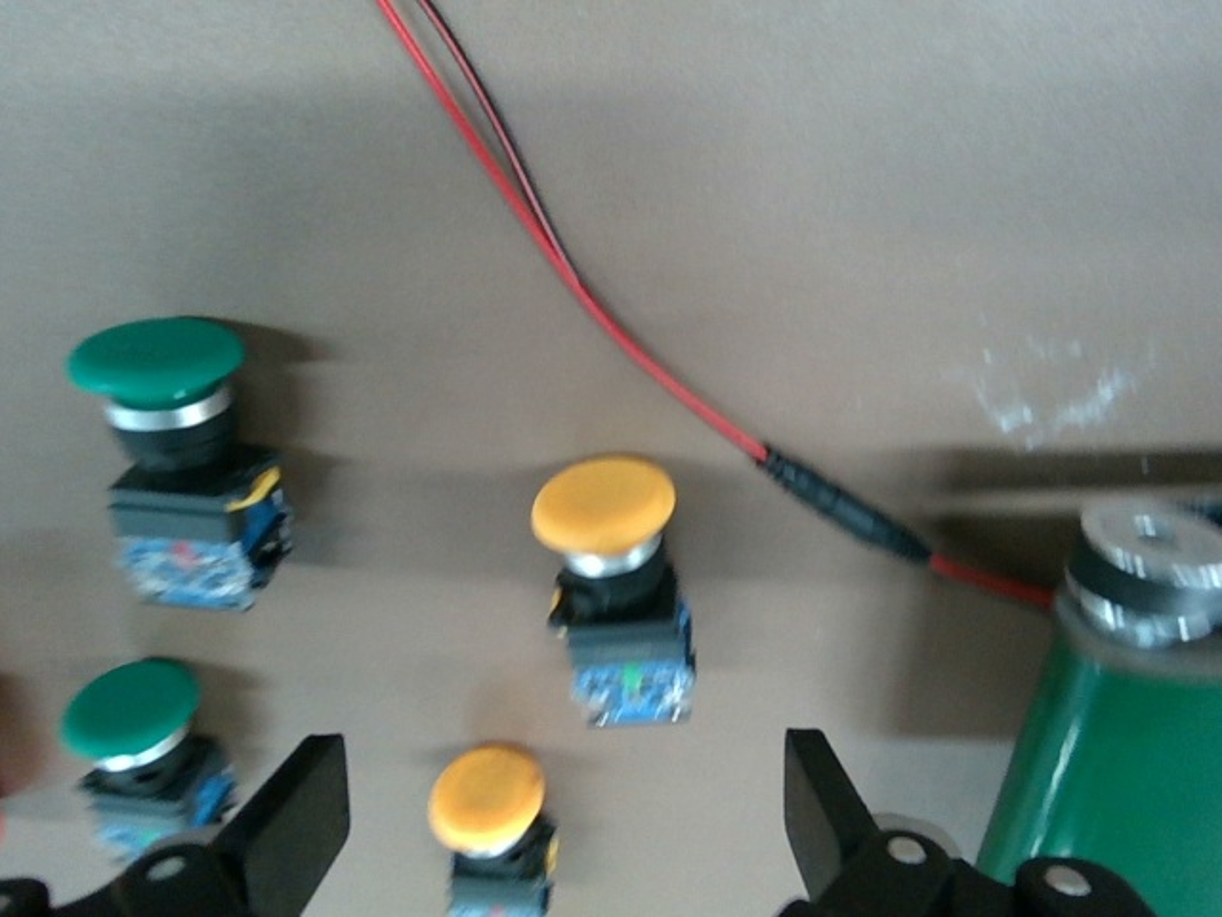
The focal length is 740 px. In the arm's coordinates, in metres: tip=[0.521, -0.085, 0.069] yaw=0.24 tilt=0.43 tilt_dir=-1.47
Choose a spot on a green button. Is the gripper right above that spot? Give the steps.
Green button: at (155, 363)
Where the gripper would land: (590, 601)
Offset right in the image ≈ -0.105 m
Offset up in the image ≈ 0.070 m
Image right, in the arm's axes = (cos(yaw), sin(yaw)) = (cos(0.24), sin(0.24)) = (0.971, 0.238)
Image up, in the arm's axes = (-sin(yaw), cos(yaw)) = (-0.238, 0.971)
Move = offset right × image right + offset up × image up = -0.105 × (0.971, 0.238) + 0.070 × (-0.238, 0.971) = (-0.119, 0.043) m
New position = tip + move = (0.521, -0.085) + (-0.119, 0.043) = (0.402, -0.042) m
Distance to move = √((-0.119)² + 0.043²) = 0.127 m
Lined up (within 0.02 m)? 0.127 ≥ 0.02, so no
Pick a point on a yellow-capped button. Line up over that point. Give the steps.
Yellow-capped button: at (604, 505)
Where the gripper would land: (590, 601)
Offset right in the image ≈ 0.005 m
Offset up in the image ≈ 0.029 m
Image right, in the arm's axes = (cos(yaw), sin(yaw)) = (cos(0.24), sin(0.24)) = (0.971, 0.238)
Image up, in the arm's axes = (-sin(yaw), cos(yaw)) = (-0.238, 0.971)
Move = offset right × image right + offset up × image up = 0.005 × (0.971, 0.238) + 0.029 × (-0.238, 0.971) = (-0.002, 0.029) m
New position = tip + move = (0.521, -0.085) + (-0.002, 0.029) = (0.519, -0.056) m
Distance to move = √((-0.002)² + 0.029²) = 0.029 m
Lined up before moving (within 0.02 m)? 0.029 ≥ 0.02, so no
